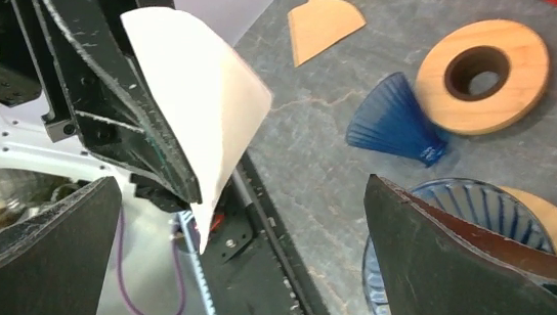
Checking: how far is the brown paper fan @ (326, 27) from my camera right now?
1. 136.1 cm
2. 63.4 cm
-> 2. 63.4 cm
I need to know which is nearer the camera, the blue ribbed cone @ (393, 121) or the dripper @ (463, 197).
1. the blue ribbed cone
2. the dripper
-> 2. the dripper
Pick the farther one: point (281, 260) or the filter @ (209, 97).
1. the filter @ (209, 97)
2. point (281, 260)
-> 2. point (281, 260)
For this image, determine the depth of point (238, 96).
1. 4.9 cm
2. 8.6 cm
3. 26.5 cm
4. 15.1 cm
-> 4. 15.1 cm
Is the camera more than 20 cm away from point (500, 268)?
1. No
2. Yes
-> 1. No
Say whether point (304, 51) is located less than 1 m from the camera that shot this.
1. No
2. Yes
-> 2. Yes
